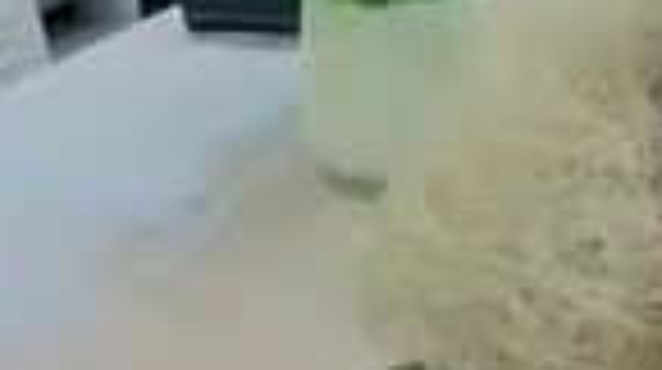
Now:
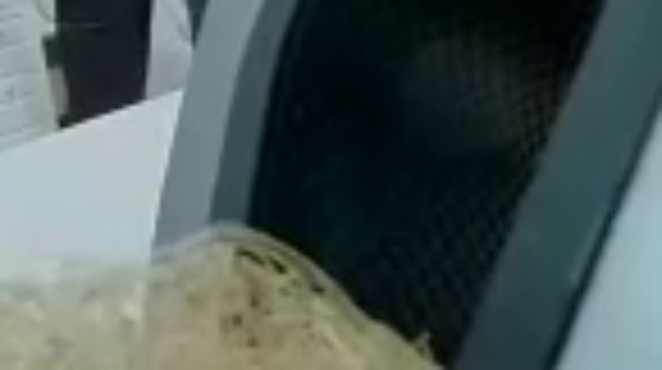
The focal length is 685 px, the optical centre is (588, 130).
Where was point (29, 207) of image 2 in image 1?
[27, 166]
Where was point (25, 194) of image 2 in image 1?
[21, 150]
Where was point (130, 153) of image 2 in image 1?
[120, 94]
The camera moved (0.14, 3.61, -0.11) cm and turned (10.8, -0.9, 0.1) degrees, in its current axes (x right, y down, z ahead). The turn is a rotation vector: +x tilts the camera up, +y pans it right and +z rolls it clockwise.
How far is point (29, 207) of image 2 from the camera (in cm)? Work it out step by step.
Same point in image 1: (27, 166)
Lens distortion: too large to triangulate
Estimated depth ≈ 30.0 cm
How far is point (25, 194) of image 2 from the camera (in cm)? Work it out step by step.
Same point in image 1: (21, 150)
Lens distortion: too large to triangulate
Estimated depth ≈ 31.4 cm
